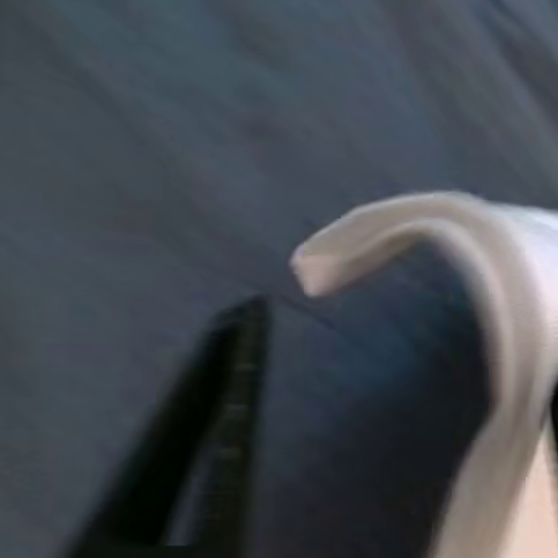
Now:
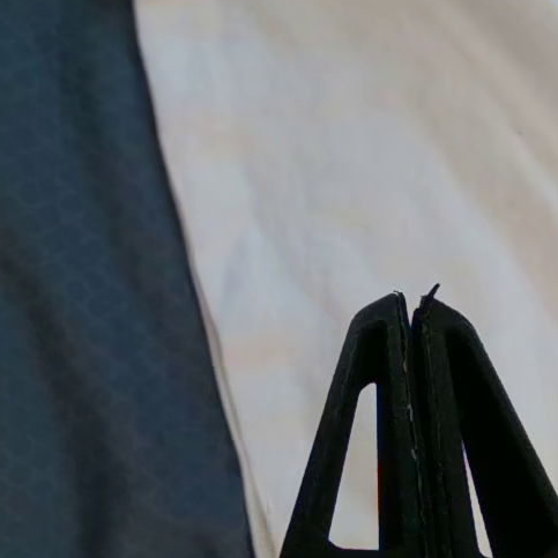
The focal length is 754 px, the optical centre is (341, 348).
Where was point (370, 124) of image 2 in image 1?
out of view
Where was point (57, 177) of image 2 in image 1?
out of view
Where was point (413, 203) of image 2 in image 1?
out of view
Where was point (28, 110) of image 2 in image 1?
out of view
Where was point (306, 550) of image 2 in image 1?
on the gripper
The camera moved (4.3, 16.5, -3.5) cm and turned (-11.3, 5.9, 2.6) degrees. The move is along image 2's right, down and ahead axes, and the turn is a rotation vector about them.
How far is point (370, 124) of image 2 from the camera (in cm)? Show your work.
Match in image 1: out of view, so can't triangulate
Estimated depth: about 26.6 cm
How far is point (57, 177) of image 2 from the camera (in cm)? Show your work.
Match in image 1: out of view, so can't triangulate
Estimated depth: about 22.3 cm
